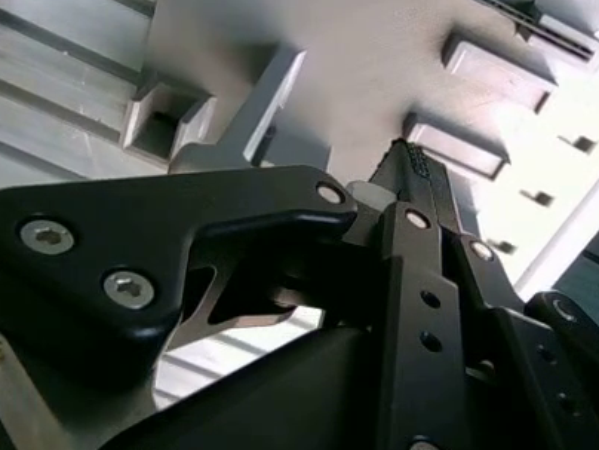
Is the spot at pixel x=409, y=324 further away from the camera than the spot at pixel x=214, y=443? Yes
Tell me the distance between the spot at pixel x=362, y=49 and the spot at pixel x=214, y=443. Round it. 26 cm
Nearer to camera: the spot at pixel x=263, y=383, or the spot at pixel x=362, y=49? The spot at pixel x=263, y=383
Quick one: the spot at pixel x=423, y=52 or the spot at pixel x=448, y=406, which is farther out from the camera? The spot at pixel x=423, y=52
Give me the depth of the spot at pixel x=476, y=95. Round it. 30 cm
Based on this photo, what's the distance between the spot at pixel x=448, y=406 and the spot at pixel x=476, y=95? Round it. 25 cm
